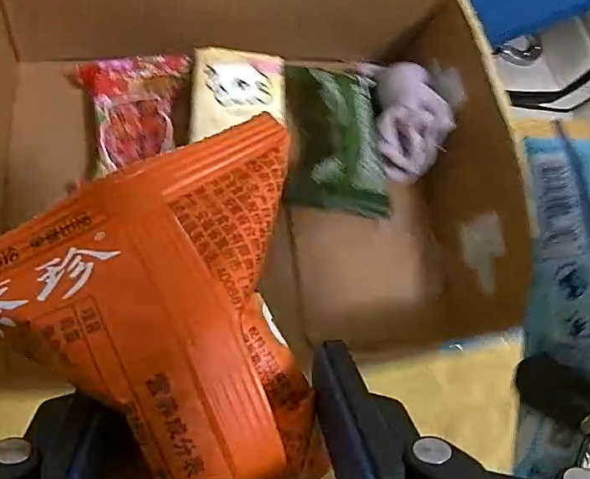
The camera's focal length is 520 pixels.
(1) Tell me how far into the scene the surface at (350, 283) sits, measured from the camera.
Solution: roughly 0.383 metres
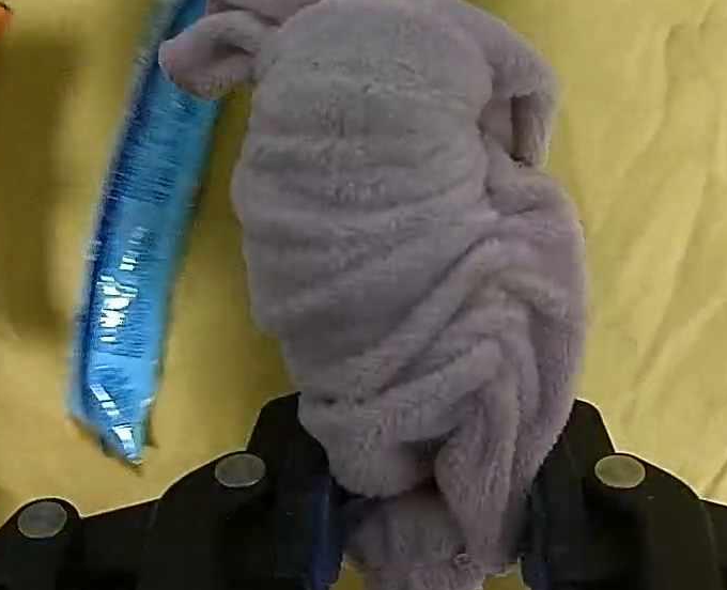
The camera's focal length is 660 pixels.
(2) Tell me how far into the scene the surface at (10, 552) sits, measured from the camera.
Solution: roughly 0.070 metres
